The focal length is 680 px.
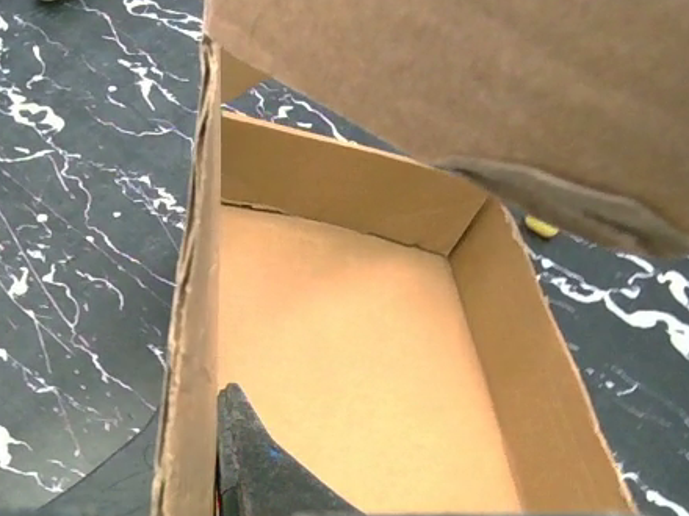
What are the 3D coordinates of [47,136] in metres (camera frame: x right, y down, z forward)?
(-0.212, -0.088, 0.463)

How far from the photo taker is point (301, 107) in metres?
0.54

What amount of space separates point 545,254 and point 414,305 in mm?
124

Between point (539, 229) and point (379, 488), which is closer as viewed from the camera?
point (379, 488)

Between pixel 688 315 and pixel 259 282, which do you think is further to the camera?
pixel 688 315

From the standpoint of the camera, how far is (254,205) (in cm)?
42.4

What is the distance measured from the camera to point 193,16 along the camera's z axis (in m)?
0.58

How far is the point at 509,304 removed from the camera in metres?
0.41

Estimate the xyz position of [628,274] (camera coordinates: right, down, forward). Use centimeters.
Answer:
(19.3, 1.3, 50.9)

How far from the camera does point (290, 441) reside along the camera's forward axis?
1.090ft

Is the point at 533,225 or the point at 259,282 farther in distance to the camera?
the point at 533,225

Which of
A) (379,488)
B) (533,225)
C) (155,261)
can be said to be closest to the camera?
(379,488)

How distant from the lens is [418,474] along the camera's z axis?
1.153 ft

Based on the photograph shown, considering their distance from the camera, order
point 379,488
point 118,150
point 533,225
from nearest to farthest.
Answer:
point 379,488 → point 118,150 → point 533,225

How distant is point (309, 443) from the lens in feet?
1.10

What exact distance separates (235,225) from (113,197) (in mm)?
98

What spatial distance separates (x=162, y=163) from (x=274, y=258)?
127 millimetres

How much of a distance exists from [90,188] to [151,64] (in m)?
0.14

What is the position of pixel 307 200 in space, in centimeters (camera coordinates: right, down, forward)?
(-2.4, -3.5, 42.9)

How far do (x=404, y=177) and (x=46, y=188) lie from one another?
0.772ft

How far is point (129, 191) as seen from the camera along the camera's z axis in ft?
1.48

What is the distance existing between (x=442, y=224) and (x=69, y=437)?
0.27 meters

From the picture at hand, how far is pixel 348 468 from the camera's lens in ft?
1.10
